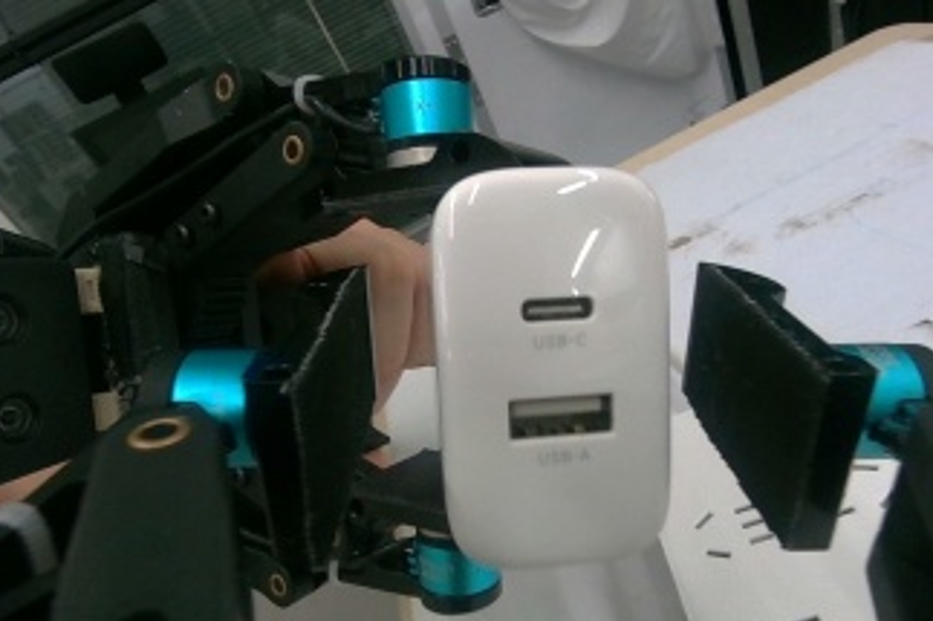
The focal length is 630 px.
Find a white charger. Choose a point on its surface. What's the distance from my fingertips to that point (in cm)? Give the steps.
Where the fingertips would meet: at (531, 393), depth ≈ 11.2 cm
White charger: at (547, 235), depth ≈ 7.7 cm
Forward = object depth - fingertip depth = 7.7 - 11.2 = -3.5 cm
Right of the fingertips ≈ -0.1 cm
Down from the fingertips ≈ -2.2 cm
Straight-line distance = √(forward² + right² + down²) = √((-3.5)² + (-0.1)² + (-2.2)²) = 4.1 cm
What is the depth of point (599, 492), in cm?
8.5
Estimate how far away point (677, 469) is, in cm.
23.3
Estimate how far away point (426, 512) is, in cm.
11.0
